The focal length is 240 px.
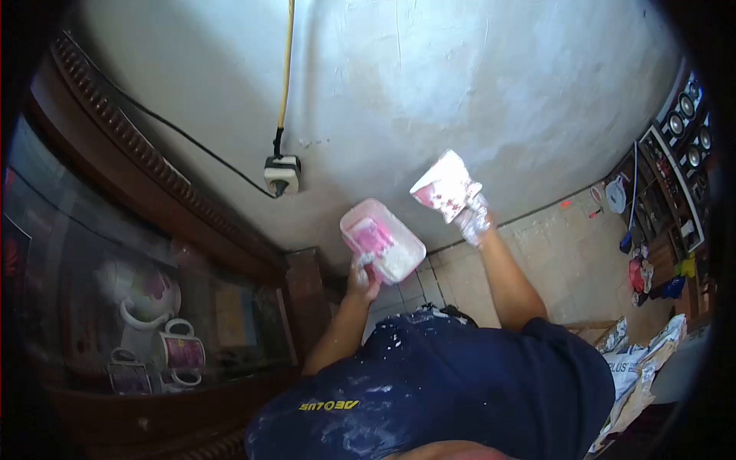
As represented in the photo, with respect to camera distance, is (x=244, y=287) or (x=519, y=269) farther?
(x=244, y=287)

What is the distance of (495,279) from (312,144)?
0.455m

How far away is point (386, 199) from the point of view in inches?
28.76

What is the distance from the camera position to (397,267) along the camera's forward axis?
1.744 feet

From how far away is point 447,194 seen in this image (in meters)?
0.460

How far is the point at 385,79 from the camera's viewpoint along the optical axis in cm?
36.4

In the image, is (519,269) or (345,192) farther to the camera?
(345,192)

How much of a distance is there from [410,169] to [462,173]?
0.199 meters

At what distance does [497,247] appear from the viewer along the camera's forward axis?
41.0 centimetres

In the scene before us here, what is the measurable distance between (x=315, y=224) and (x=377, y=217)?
259 mm

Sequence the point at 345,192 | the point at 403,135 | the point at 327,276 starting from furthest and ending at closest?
the point at 327,276 → the point at 345,192 → the point at 403,135

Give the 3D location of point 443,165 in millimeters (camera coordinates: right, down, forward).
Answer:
(160, -119, 455)

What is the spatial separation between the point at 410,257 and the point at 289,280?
439mm

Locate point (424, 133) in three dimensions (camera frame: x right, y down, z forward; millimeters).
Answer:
(138, -211, 510)

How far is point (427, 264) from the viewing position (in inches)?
58.25

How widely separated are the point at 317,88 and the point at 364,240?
364mm

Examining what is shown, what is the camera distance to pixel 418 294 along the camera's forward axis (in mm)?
1361

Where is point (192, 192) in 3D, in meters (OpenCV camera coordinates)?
(-0.324, -0.059, 0.353)

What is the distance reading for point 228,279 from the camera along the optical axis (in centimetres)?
45.9

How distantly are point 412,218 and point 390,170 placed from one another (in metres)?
0.341

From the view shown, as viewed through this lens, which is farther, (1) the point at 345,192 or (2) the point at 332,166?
(1) the point at 345,192

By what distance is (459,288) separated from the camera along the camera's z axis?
4.517 ft

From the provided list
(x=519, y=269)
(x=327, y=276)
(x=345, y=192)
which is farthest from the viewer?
(x=327, y=276)
